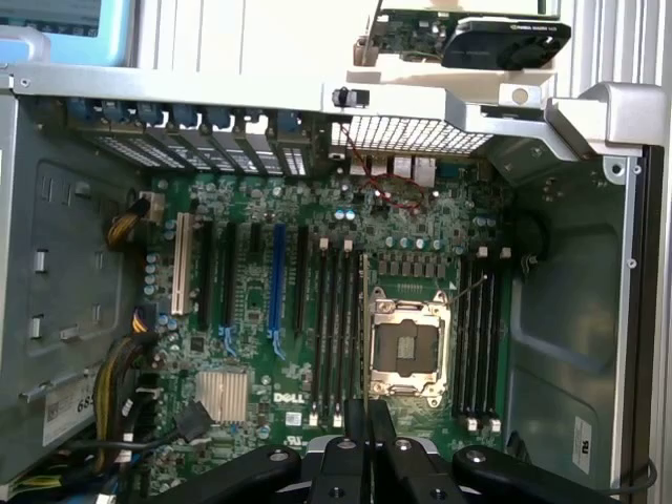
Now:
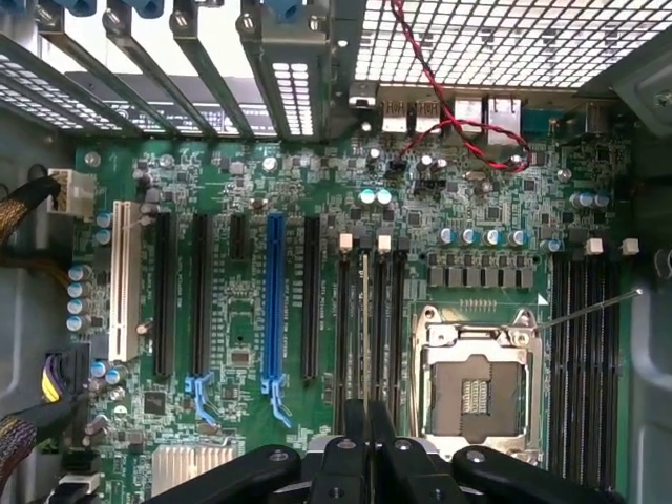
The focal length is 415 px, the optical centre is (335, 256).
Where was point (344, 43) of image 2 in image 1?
[323, 131]
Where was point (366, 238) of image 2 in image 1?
[338, 242]
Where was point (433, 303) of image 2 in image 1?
[380, 285]
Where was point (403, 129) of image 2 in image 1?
[363, 173]
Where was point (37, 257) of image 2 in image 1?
[129, 246]
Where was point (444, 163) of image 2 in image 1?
[389, 195]
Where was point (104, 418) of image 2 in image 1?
[164, 352]
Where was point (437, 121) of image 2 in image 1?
[384, 169]
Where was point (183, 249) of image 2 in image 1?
[219, 244]
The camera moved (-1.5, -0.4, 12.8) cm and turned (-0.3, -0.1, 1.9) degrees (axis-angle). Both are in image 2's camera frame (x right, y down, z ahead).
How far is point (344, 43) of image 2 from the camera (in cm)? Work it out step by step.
Match in image 1: (323, 131)
Lens distortion: small
With the camera's turn undone = (323, 131) rotated by (0.3, 0.1, -1.9) degrees = (320, 129)
Disparity in y = 129 - 43 = 86 px
Pixels from centre = 129 - 256 = -127 px
Depth = (focal length * move down - pixels from centre * move ahead) / disparity = (415 * (-0.4) - (-127) * 12.8) / 86 = (-166 - (-1625.6)) / 86 = 1459.6 / 86 = 17.0 cm
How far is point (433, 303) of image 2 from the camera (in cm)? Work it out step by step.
Match in image 1: (380, 285)
Lens distortion: small
With the camera's turn undone = (380, 285) rotated by (0.3, 0.1, -1.9) degrees = (382, 281)
Disparity in x = 382 - 433 = -51 px
Pixels from centre = 382 - 335 = 47 px
Depth = (focal length * move right - pixels from centre * move ahead) / disparity = (415 * (-1.5) - 47 * 12.8) / (-51) = (-622.5 - 601.6) / (-51) = -1224.1 / (-51) = 24.0 cm
